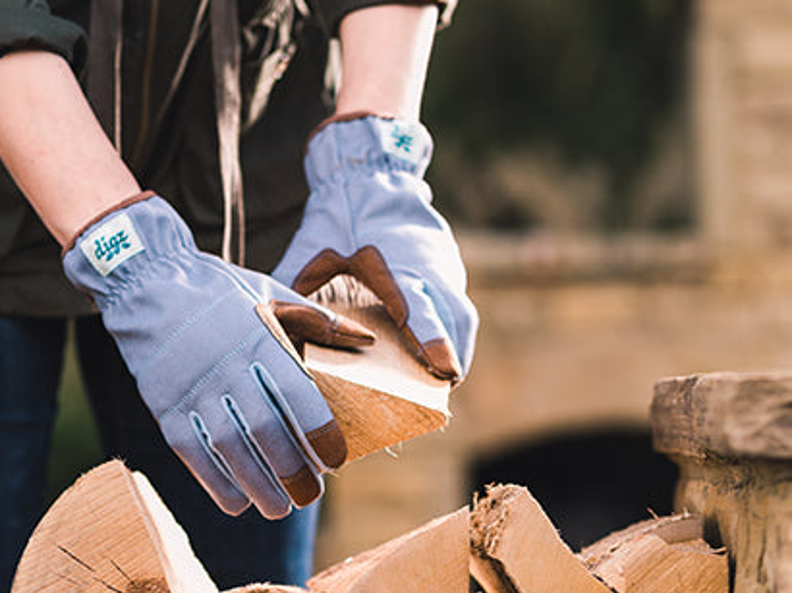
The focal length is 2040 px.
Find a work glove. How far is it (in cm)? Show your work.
Position in the image: (215, 356)
Edges: (107, 213), (315, 495)
Size in the image = sqrt((315 - 107)**2 + (495 - 213)**2) = 350 px
True size ~ 22.6 cm
Depth = focal length * true size / size in the image = 2040 * 22.6 / 350 = 131.7 cm
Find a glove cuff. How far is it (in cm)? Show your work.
Position in the image: (122, 242)
Edges: (66, 275), (176, 213)
Size in the image = sqrt((176 - 66)**2 + (275 - 213)**2) = 126 px
True size ~ 8.3 cm
Depth = focal length * true size / size in the image = 2040 * 8.3 / 126 = 134.4 cm
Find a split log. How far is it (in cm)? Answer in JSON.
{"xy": [99, 570], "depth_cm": 131.9}
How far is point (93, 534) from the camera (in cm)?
132.1
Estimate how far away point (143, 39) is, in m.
1.495
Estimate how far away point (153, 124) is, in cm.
152.6
